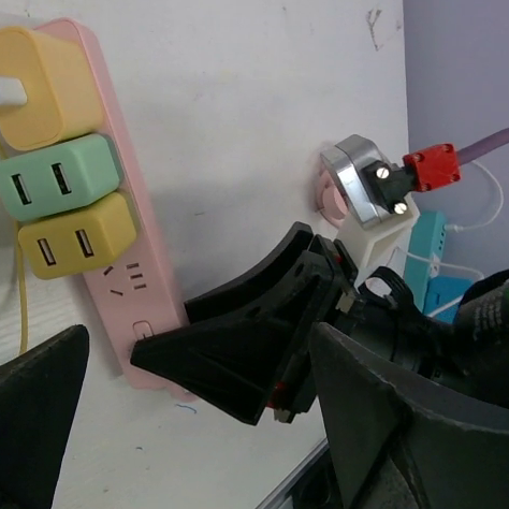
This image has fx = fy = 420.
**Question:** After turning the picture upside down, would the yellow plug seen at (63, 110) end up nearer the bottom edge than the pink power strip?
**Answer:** Yes

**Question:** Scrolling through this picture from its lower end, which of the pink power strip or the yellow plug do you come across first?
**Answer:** The pink power strip

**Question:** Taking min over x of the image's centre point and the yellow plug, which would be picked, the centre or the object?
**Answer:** The object

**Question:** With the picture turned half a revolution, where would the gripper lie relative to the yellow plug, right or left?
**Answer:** Left

